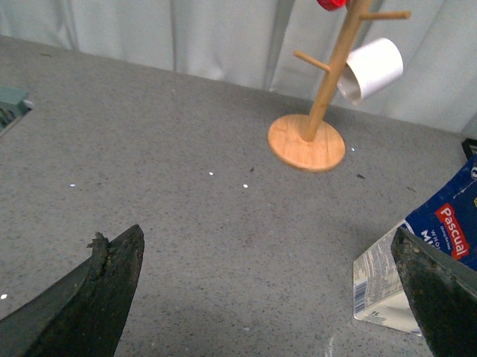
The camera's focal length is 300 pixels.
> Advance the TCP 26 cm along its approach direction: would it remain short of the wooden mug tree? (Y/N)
Y
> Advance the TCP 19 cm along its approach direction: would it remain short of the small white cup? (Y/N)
Y
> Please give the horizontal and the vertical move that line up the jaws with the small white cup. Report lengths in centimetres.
right: 17.1; up: 1.2
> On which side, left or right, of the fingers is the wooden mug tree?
right
